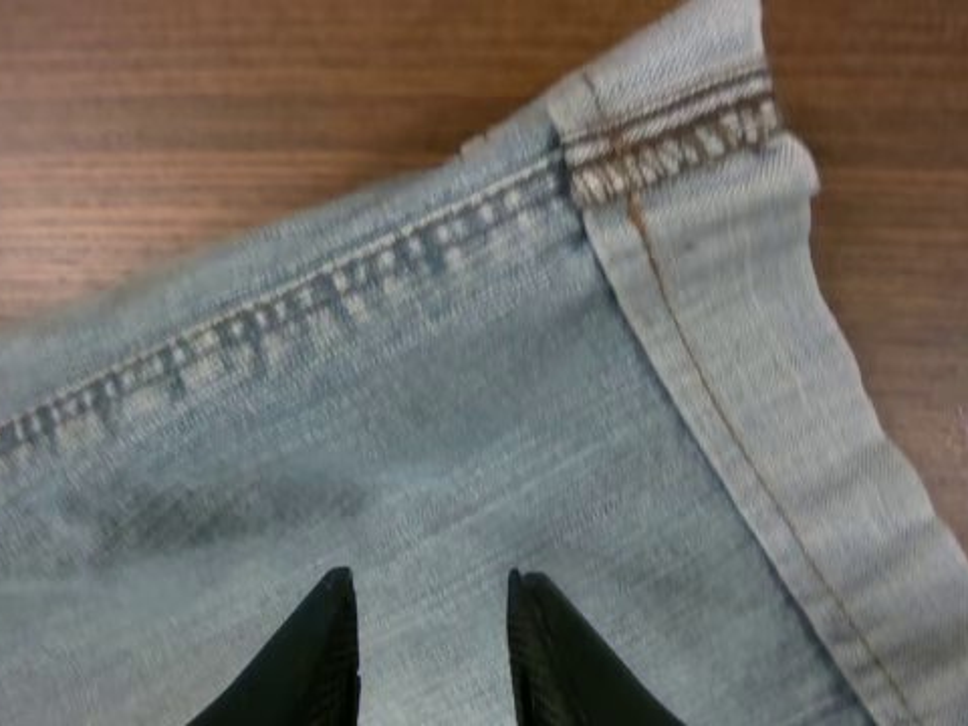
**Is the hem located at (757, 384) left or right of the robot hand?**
Should be right.

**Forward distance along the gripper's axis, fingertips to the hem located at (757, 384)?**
Estimated 5.6cm.

